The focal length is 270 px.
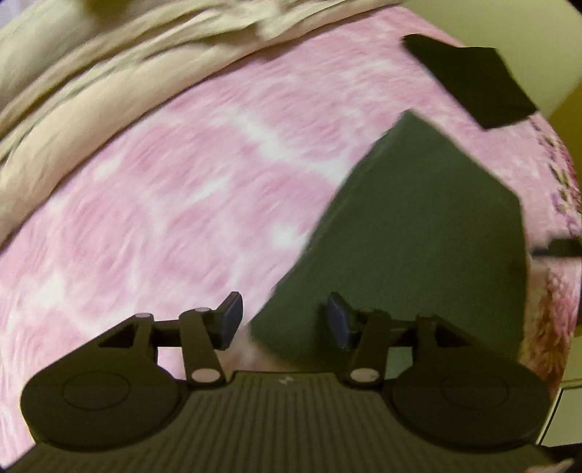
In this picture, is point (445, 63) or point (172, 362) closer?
point (172, 362)

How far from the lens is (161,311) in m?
0.219

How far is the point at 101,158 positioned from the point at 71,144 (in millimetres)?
52

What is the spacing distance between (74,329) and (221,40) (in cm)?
38.8

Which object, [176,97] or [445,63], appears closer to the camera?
[176,97]

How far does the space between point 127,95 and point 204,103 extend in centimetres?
10.1

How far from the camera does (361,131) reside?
309 mm

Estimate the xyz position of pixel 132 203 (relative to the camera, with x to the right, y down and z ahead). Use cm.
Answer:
(-16.7, -4.3, 24.7)

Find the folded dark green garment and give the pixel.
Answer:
(418, 237)

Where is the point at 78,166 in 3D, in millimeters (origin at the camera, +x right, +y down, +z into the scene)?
(-255, -93, 238)

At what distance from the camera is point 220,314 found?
0.111m

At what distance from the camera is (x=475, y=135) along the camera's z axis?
361mm

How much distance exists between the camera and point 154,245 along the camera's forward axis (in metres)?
0.238

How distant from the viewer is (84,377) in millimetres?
48

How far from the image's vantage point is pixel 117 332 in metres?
0.079

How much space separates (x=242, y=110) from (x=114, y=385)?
1.057ft

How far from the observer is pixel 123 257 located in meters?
0.228

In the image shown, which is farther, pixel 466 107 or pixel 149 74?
pixel 466 107
